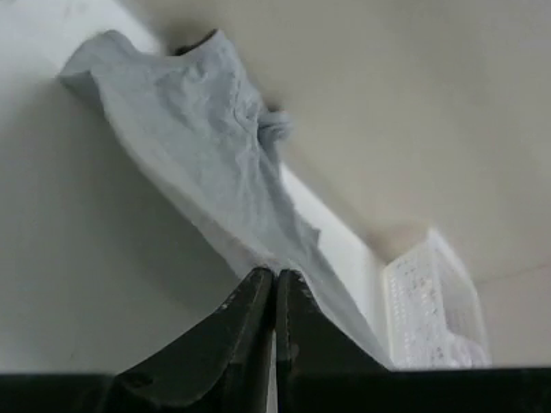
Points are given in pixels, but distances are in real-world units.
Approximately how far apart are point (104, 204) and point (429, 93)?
1.415ft

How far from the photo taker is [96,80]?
46.9 centimetres

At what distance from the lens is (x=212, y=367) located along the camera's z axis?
8.1 cm

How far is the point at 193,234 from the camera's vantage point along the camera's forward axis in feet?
1.743

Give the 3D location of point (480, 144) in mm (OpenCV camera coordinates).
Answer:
(288, -87, 741)

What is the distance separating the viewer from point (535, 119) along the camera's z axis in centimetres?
69.8

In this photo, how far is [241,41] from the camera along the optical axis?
24.88 inches

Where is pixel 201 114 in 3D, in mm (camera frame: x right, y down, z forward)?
(-78, -98, 575)

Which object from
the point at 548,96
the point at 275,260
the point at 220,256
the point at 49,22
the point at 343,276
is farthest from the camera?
the point at 343,276

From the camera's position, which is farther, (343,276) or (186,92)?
(343,276)

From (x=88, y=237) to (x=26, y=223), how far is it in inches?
2.06

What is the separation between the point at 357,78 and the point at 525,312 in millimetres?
584

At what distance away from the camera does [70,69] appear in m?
0.467

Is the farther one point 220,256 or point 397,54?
point 397,54

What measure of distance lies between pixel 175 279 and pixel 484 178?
0.522 m

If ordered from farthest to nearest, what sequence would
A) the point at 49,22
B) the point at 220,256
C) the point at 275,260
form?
the point at 275,260 > the point at 220,256 > the point at 49,22

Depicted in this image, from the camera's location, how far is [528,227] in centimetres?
89.2

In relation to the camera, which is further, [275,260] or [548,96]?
[548,96]

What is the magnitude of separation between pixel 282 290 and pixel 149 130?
409 mm

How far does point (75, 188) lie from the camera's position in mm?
433

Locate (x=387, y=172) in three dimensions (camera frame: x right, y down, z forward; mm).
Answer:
(169, -50, 803)

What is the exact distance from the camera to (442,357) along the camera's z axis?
34.16 inches

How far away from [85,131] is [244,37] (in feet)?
0.810
